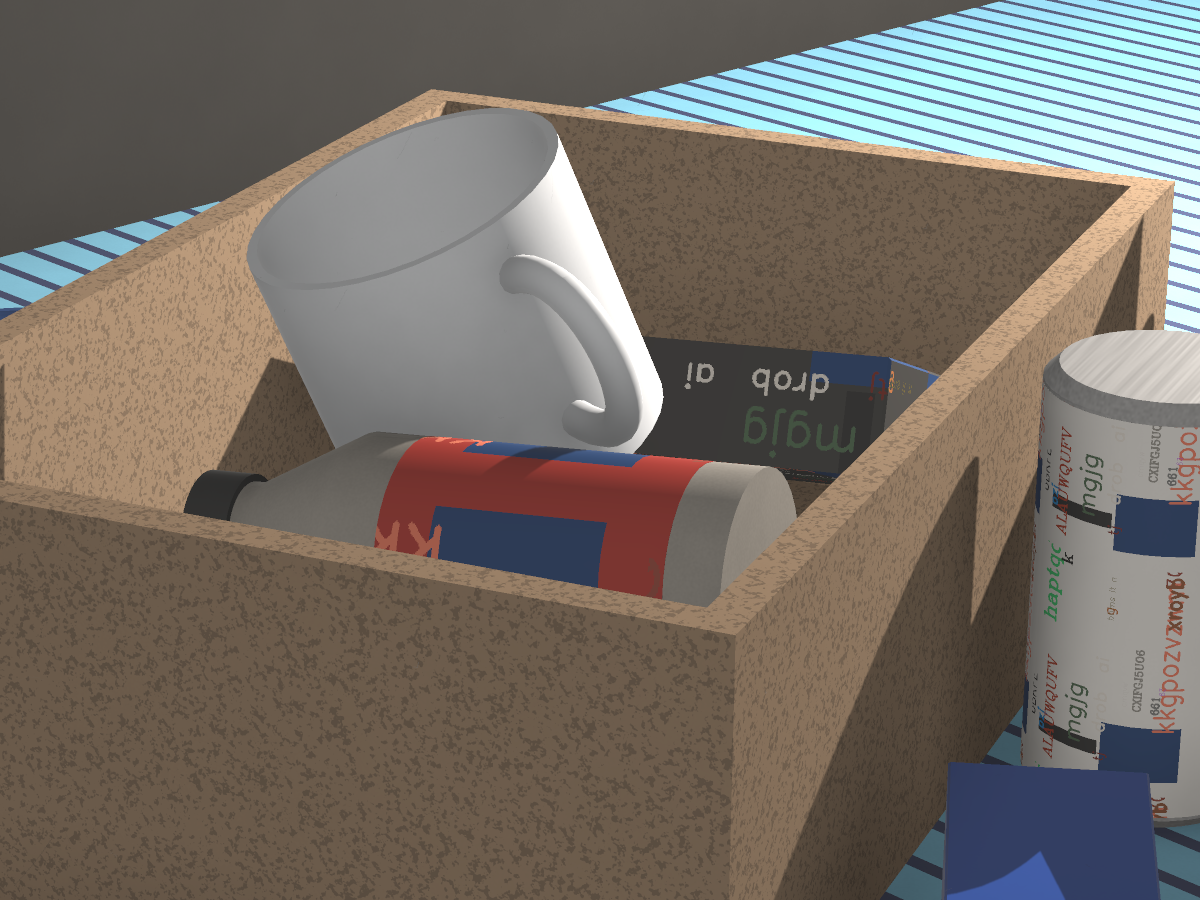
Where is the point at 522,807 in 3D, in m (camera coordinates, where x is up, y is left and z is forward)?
(-0.082, 0.018, 0.768)

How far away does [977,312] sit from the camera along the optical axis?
108.6cm

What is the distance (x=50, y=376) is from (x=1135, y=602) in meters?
0.302

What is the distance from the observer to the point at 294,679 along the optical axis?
2.567ft

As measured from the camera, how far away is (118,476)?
972 mm

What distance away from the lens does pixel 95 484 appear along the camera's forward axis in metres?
0.961

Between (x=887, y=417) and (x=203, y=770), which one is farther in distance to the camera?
(x=887, y=417)

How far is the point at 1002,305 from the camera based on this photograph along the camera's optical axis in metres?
1.081

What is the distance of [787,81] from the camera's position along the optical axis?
64.16 inches

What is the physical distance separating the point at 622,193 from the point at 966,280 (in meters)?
0.122

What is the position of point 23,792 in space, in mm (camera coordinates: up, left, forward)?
(-84, 142, 827)

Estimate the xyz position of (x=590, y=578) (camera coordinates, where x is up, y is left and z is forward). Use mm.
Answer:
(-32, 2, 825)

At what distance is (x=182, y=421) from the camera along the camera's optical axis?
100.3 centimetres

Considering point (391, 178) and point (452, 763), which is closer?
point (452, 763)

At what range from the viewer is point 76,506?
0.797 m

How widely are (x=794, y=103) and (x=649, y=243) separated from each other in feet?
1.583

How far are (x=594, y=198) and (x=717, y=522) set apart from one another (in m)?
0.328

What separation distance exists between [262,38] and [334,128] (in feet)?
0.201

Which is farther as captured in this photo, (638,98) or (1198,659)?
(638,98)

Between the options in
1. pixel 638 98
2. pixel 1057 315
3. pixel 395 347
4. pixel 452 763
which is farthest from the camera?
pixel 638 98

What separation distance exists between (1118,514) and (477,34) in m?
0.704

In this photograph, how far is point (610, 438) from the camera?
2.879ft

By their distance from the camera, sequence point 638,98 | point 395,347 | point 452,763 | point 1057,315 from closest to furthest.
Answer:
point 452,763
point 395,347
point 1057,315
point 638,98
